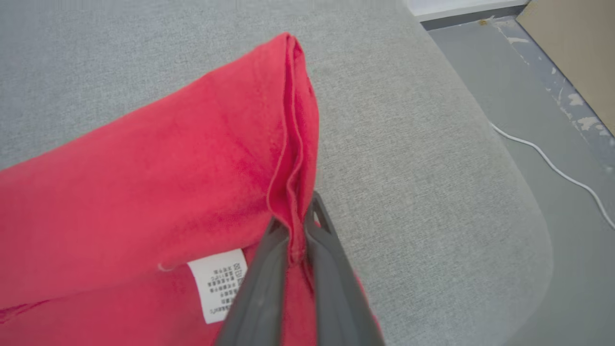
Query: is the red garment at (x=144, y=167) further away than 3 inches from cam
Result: yes
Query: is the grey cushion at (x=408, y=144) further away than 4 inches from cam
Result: yes
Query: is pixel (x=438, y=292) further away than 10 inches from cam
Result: no
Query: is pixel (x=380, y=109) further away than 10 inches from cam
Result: no
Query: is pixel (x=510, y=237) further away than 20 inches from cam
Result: no
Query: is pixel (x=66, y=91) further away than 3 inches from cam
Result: yes
